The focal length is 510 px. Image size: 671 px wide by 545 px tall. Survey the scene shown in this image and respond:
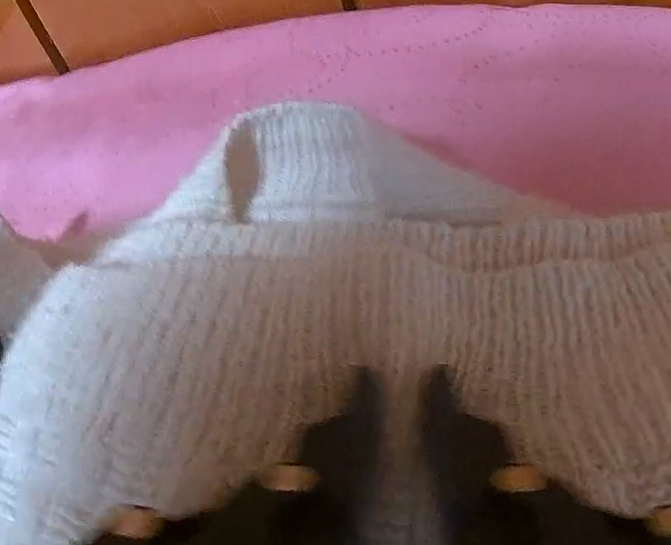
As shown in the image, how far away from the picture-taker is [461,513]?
77 mm

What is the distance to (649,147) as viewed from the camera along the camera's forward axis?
0.218m

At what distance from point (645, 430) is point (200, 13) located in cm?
50.3

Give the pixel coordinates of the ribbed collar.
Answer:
(296, 170)

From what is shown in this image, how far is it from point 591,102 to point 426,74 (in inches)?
4.07

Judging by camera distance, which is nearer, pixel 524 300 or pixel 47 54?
pixel 524 300

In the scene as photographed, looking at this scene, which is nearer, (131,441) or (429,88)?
(131,441)

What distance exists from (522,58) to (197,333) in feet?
0.861

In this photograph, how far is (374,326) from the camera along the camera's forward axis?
13.7 centimetres

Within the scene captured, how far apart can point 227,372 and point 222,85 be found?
0.827 ft

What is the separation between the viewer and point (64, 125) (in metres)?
0.343

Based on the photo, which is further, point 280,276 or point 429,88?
point 429,88

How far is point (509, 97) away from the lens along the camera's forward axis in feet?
0.870

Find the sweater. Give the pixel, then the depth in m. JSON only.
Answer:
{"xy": [478, 301], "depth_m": 0.138}

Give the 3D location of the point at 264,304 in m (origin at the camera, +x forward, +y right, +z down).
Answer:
(0.145, -0.020, 0.009)

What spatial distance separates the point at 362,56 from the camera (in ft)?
1.069

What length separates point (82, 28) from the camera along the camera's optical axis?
0.482m

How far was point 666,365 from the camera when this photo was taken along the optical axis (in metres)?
0.109

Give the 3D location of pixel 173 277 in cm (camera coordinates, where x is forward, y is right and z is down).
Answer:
(15.5, -5.1, 0.2)
